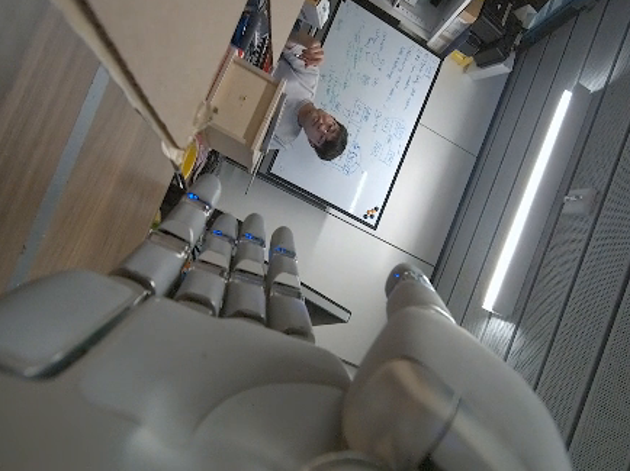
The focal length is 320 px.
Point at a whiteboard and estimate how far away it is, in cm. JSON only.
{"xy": [381, 67], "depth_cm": 208.6}
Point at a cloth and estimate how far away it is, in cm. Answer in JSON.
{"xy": [299, 74], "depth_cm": 161.0}
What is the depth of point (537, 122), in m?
2.031
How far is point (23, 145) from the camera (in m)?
0.197
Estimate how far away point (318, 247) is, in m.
2.249
